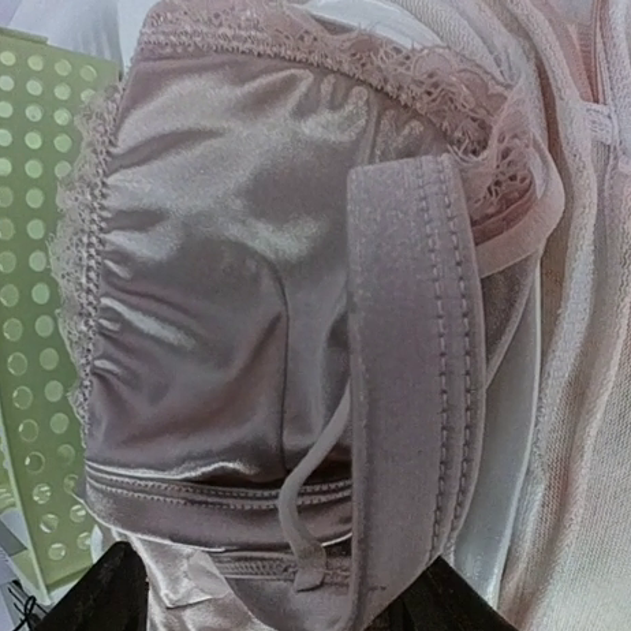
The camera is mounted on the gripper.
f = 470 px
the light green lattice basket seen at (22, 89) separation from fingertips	22 cm
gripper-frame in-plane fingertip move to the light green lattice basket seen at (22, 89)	left by 12 cm, up by 11 cm
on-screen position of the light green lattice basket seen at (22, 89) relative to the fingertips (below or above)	above
